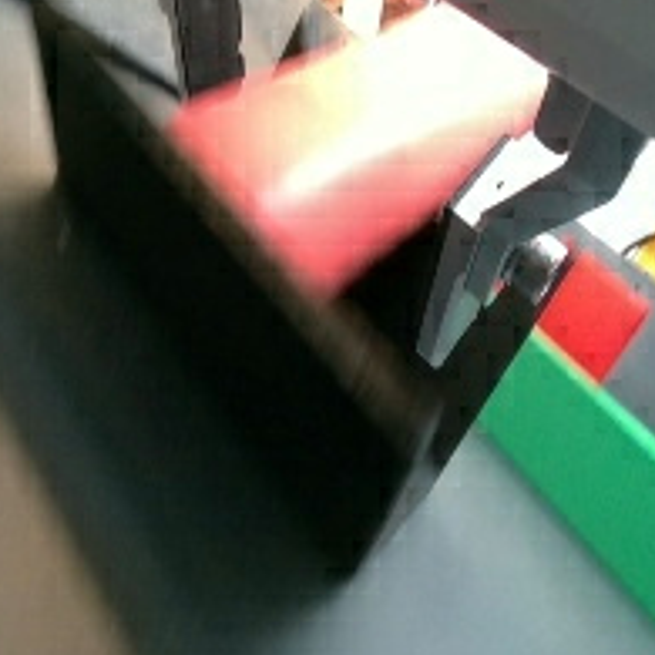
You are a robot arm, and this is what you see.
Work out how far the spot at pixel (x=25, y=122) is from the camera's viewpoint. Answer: 16.3 centimeters.
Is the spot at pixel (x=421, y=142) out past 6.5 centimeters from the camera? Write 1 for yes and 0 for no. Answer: 1
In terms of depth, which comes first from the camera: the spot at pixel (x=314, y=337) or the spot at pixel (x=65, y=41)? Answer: The spot at pixel (x=314, y=337).
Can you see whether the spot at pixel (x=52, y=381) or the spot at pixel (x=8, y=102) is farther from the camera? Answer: The spot at pixel (x=8, y=102).
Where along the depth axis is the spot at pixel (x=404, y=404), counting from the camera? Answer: 8.2 centimeters.
